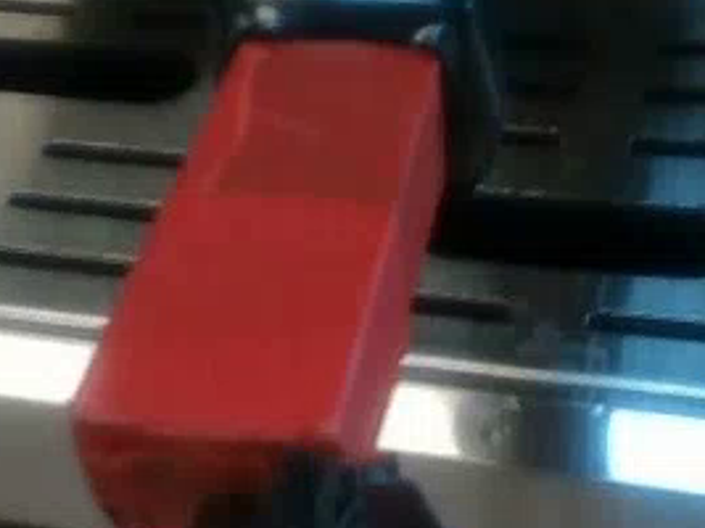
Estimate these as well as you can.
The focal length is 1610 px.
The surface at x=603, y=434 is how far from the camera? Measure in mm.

about 248 millimeters

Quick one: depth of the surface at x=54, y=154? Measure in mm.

about 317 millimeters

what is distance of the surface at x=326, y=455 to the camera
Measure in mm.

about 123 millimeters

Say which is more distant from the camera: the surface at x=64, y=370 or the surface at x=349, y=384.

the surface at x=64, y=370

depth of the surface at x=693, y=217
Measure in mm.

about 282 millimeters

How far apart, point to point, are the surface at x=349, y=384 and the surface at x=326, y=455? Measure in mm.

about 6 millimeters

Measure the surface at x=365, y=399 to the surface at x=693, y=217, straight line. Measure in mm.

about 163 millimeters

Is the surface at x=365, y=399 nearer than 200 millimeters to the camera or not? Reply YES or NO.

YES

